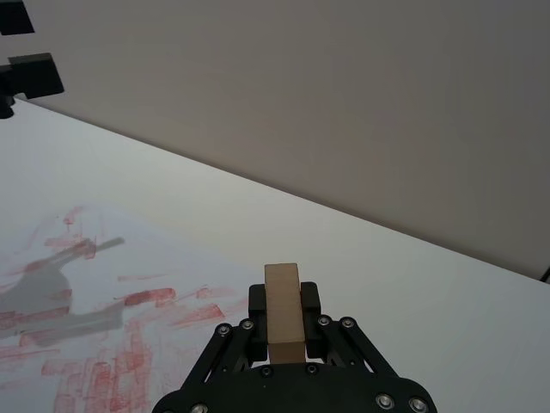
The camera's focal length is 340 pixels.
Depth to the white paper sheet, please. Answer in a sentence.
Its depth is about 11.1 inches.
